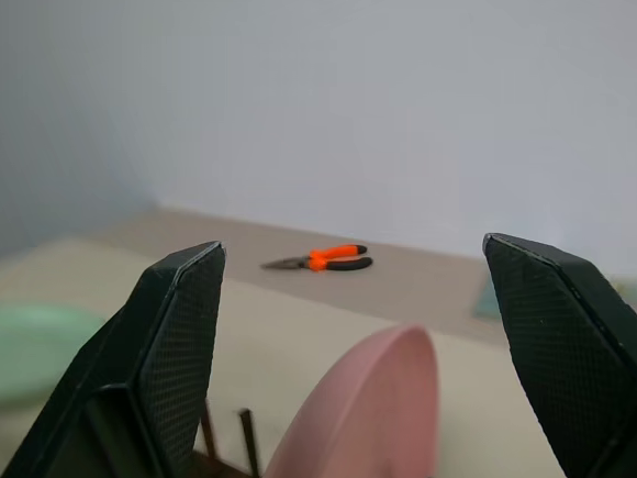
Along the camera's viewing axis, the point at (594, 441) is 0.07 m out.
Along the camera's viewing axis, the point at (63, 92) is 0.91 m out.
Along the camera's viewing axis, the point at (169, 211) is 0.89 m out.
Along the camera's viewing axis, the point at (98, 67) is 0.84 m out.
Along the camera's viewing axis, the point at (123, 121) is 0.87 m out.
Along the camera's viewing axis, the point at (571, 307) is 0.07 m out.
